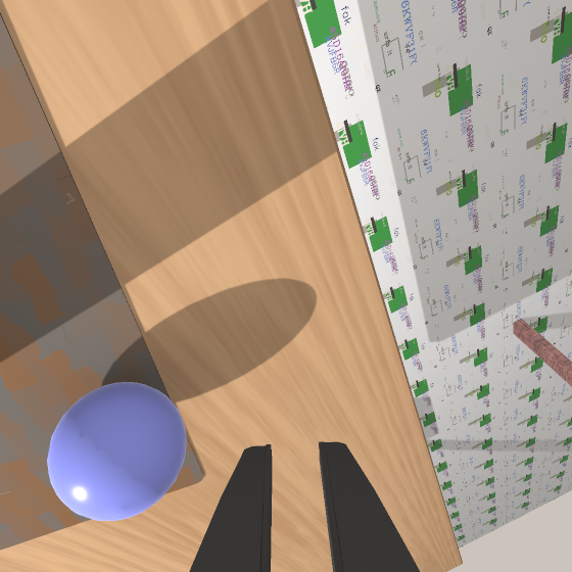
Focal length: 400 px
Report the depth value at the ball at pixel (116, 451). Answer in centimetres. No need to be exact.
Roughly 18 centimeters.
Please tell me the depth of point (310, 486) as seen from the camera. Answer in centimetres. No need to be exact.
Close to 37 centimeters.
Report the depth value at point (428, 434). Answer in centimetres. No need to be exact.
Point (428, 434) sits about 219 centimeters away.
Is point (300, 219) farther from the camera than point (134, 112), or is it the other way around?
My answer is point (300, 219).
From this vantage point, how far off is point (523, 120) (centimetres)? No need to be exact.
About 119 centimeters.
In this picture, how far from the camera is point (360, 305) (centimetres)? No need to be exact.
Somewhere near 25 centimeters.
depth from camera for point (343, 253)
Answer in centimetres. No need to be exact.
23 centimeters from the camera.
